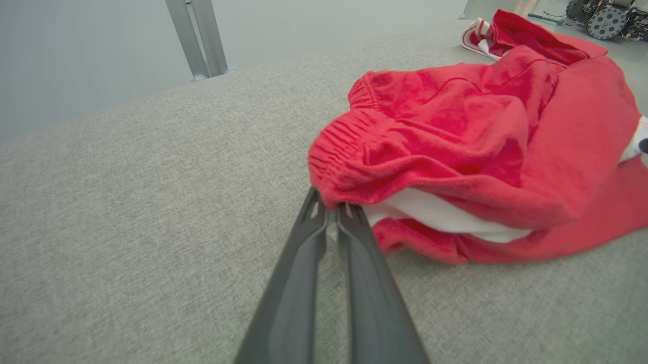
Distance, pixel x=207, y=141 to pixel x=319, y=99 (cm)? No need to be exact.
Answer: Approximately 11 centimeters.
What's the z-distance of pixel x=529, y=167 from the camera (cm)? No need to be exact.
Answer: Roughly 13 centimeters from the viewpoint.
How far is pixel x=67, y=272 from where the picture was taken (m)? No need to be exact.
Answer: Roughly 0.12 meters from the viewpoint.
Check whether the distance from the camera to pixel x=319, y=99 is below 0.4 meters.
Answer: yes
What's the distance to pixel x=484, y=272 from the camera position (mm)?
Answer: About 130 millimeters.
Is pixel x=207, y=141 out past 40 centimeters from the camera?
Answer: no
